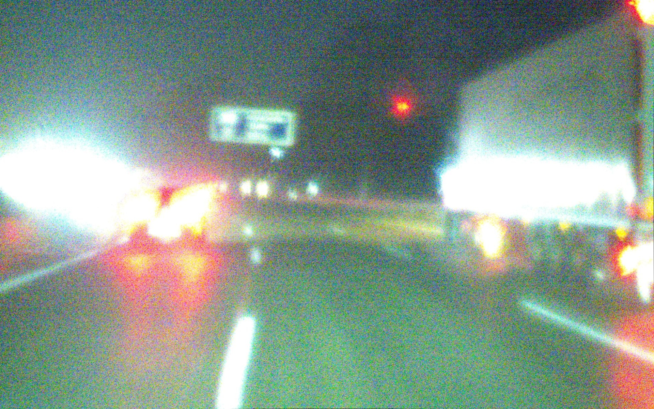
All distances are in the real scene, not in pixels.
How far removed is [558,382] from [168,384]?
314 cm

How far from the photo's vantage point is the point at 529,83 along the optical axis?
2216 cm

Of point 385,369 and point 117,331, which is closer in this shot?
point 385,369

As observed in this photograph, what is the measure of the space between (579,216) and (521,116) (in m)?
4.61

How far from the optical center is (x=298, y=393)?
8836 mm

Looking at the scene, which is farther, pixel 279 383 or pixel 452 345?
pixel 452 345

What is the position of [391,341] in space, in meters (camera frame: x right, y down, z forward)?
(0.68, 1.44, 11.97)

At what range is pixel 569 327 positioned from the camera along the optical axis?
13.3 meters

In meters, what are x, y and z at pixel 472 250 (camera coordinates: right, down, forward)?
(3.14, 1.05, 24.74)

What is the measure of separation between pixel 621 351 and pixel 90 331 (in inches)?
225

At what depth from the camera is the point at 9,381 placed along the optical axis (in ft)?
30.9

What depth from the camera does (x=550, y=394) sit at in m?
8.80

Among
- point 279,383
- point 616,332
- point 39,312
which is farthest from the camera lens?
point 39,312

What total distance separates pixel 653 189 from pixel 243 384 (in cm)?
684

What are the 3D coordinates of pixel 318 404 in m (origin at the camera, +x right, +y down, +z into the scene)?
(-0.04, 1.47, 8.46)

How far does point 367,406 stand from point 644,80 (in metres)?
7.28

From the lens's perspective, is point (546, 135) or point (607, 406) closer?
point (607, 406)

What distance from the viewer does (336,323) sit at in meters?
13.2

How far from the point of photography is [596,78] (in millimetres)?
17445

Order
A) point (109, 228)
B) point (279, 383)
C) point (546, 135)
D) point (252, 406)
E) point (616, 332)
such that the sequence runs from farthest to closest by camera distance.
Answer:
point (109, 228), point (546, 135), point (616, 332), point (279, 383), point (252, 406)

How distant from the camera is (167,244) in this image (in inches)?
1093

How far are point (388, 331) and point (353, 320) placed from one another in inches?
53.7

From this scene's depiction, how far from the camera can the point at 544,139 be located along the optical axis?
20.7 metres
